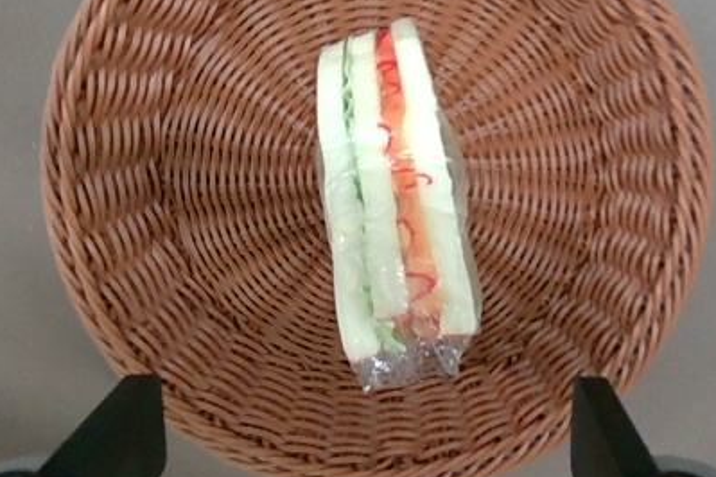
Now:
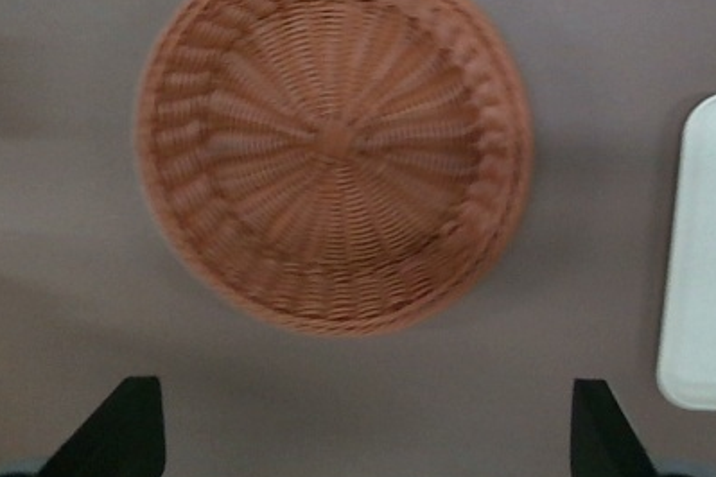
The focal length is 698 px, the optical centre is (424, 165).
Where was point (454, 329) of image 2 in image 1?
out of view
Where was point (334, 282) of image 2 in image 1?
[304, 389]
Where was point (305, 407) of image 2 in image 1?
out of view
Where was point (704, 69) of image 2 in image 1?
out of view
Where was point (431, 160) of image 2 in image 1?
[512, 245]
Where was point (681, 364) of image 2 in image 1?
out of view
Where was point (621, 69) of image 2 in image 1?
out of view
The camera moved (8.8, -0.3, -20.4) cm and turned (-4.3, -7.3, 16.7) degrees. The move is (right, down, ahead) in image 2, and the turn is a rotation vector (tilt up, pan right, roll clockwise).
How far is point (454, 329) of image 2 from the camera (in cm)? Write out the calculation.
Same point in image 1: out of view, so can't triangulate
Depth by eye ≈ 58.6 cm
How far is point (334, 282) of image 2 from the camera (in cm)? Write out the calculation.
Same point in image 1: (304, 389)
Lens distortion: small
Without the rotation = (304, 389) rotated by (4.3, 7.3, -16.7) degrees = (454, 343)
Parallax in x = 454 - 334 = 120 px
Pixels from centre = 454 - 424 = 30 px
Depth = (focal length · move right - pixels from centre · move ahead) / parallax = (698 · 8.8 - 30 · (-20.4)) / 120 = (6142.4 - (-612)) / 120 = 6754.4 / 120 = 56.3 cm
